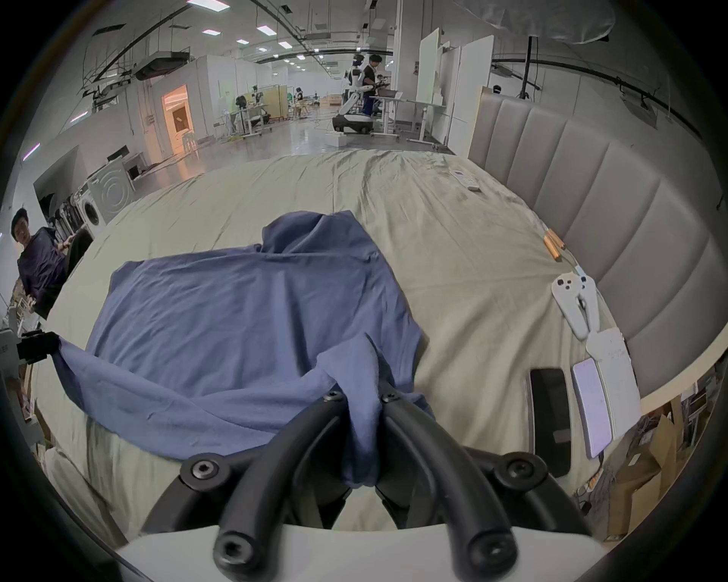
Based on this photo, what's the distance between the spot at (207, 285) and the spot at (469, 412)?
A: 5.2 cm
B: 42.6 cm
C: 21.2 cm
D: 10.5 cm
B
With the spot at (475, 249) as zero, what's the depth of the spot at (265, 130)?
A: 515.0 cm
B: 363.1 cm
B
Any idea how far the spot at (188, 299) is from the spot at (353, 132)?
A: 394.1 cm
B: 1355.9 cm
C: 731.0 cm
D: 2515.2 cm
A
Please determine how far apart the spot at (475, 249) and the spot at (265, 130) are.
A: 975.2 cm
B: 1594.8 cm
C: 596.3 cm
C
